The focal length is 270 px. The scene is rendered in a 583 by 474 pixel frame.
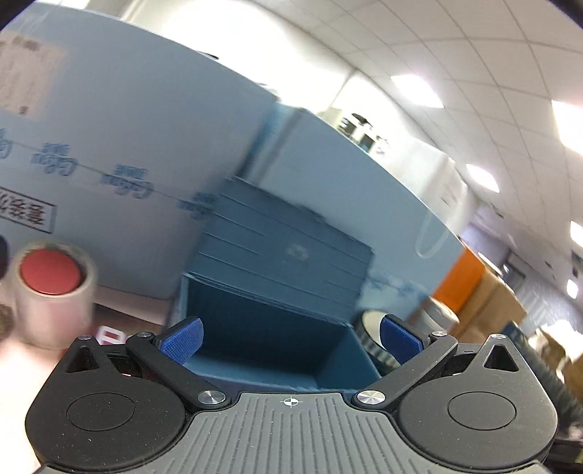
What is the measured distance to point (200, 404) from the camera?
0.192 feet

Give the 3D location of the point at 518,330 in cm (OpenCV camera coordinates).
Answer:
(62.7, 21.8, 53.8)

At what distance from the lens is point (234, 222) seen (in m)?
0.254

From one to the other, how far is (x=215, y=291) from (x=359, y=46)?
12.093ft

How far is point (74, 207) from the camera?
0.697ft

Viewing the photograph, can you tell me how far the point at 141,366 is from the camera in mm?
76

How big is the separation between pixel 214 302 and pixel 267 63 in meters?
3.838

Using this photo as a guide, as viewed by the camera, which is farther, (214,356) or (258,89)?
(214,356)

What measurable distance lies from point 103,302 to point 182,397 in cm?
27.1

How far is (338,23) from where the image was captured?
7.647 feet

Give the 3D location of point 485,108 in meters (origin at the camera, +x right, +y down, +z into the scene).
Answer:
(2.135, -1.585, 2.131)

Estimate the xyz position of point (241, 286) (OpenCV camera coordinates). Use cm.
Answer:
(-5.0, 3.4, 26.5)

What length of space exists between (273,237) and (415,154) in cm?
29.3

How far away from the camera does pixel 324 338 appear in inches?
13.03

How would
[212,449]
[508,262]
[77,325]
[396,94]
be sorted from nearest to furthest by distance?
[212,449] < [77,325] < [396,94] < [508,262]

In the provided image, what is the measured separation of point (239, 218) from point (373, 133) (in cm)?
407.3

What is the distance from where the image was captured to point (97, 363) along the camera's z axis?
0.215ft

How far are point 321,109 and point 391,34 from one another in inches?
66.55

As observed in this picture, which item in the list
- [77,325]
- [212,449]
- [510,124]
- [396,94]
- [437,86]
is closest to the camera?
[212,449]

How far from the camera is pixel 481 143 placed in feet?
9.620

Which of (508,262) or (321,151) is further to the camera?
(508,262)

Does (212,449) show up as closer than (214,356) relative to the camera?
Yes

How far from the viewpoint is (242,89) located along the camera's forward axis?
0.733 feet
